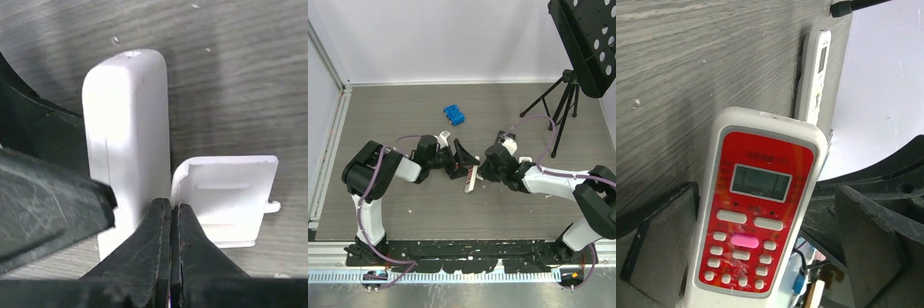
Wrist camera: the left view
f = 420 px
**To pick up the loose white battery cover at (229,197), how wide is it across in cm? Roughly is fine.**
3 centimeters

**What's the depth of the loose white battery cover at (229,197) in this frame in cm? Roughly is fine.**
14 centimeters

